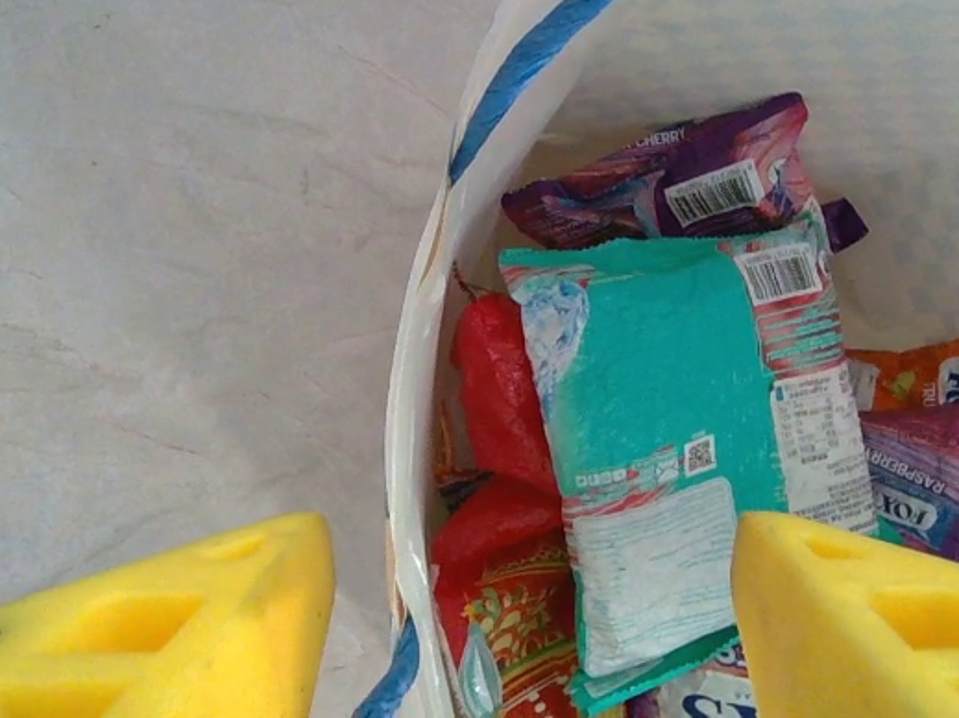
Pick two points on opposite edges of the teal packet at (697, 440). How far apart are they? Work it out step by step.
Actual size ~ 13.9 cm
Edges: (663, 240), (732, 640)
Size in pixels = sqrt((732 - 663)**2 + (640 - 240)**2) = 406 px
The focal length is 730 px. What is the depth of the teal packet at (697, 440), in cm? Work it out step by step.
Distance = focal length * actual size / size in pixels = 730 * 13.9 / 406 = 25.0 cm
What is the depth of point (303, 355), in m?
0.355
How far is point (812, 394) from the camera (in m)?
0.248
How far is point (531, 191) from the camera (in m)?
0.303
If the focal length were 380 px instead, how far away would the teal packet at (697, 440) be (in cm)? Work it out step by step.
Distance = focal length * actual size / size in pixels = 380 * 13.9 / 406 = 13.0 cm
